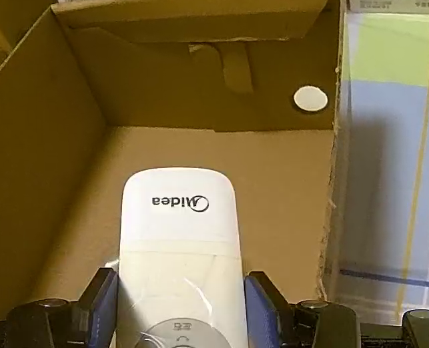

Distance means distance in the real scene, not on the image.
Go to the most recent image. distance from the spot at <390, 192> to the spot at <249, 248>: 10.5 cm
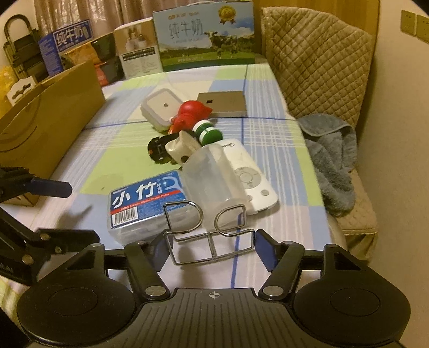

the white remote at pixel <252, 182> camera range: 20.5 cm
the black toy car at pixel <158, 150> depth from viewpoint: 25.4 cm
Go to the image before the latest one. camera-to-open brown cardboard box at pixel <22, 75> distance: 31.9 cm
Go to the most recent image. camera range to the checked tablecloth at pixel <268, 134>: 28.4 cm
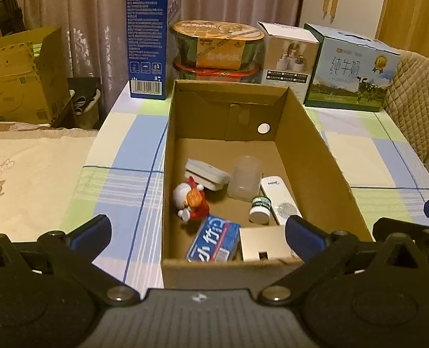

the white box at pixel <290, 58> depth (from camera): 57.5 cm
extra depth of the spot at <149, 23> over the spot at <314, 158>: 10.8 cm
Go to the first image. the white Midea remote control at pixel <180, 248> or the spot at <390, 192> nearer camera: The white Midea remote control at pixel <180, 248>
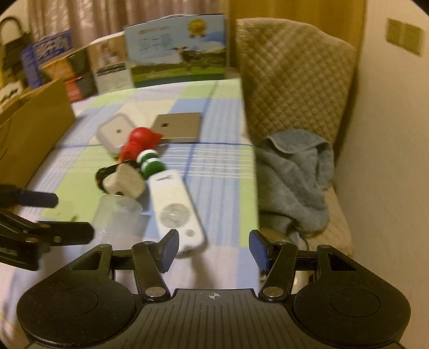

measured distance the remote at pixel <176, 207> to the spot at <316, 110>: 64.6 cm
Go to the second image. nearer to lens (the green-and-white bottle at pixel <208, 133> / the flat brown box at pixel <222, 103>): The green-and-white bottle
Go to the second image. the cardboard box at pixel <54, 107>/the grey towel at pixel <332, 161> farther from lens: The grey towel
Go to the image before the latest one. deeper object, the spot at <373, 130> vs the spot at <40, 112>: The spot at <40, 112>
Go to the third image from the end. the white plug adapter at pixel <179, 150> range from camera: 21.1 cm
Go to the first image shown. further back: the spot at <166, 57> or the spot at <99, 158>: The spot at <99, 158>
